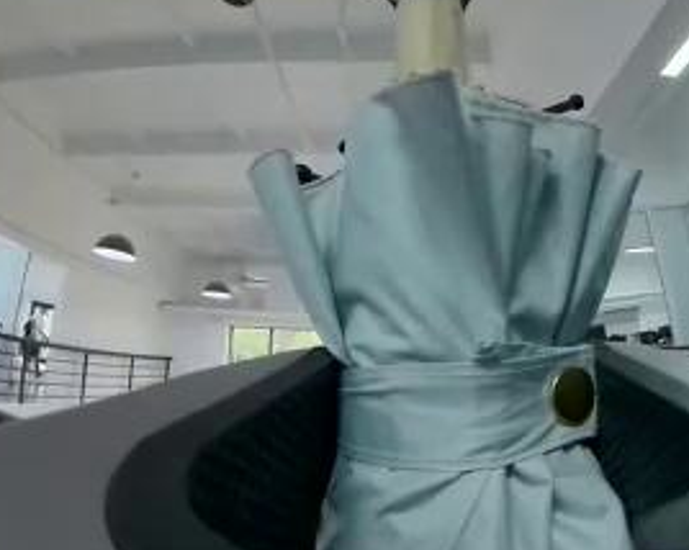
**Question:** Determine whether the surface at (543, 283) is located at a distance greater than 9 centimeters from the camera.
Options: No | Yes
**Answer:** No

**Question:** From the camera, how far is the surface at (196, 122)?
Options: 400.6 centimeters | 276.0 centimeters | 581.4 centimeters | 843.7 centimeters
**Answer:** 400.6 centimeters

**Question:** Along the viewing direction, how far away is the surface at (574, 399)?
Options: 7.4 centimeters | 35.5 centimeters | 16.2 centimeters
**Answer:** 7.4 centimeters

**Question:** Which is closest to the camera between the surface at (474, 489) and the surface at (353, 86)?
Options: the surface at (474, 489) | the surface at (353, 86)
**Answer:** the surface at (474, 489)

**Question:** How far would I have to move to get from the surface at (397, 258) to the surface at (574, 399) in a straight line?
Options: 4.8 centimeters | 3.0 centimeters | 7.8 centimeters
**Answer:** 4.8 centimeters

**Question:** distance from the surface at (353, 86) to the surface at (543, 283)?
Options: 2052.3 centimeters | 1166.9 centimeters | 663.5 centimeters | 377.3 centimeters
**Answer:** 377.3 centimeters

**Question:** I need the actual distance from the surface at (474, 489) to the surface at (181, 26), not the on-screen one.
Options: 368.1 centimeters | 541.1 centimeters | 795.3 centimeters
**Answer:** 368.1 centimeters

